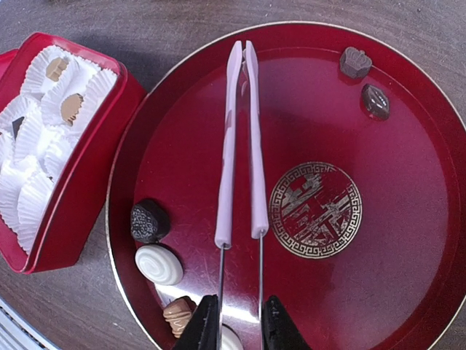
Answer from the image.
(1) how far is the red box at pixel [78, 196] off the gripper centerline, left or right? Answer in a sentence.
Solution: With respect to the gripper tips, the lateral displacement of the red box is 11.9 cm to the left.
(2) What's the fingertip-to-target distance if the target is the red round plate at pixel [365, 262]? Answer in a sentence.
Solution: Measured at the fingertips, my distance to the red round plate is 11.4 cm.
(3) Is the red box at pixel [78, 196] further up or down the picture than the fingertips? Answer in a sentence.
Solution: The red box at pixel [78, 196] is further up in the picture.
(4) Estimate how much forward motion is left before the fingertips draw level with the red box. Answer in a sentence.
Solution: Measured along the approach axis, the fingertips are short of the red box by 7.3 cm.
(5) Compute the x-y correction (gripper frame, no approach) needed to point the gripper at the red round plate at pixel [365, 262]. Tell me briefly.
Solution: Shift 9.3 cm to the right and 3.6 cm down.
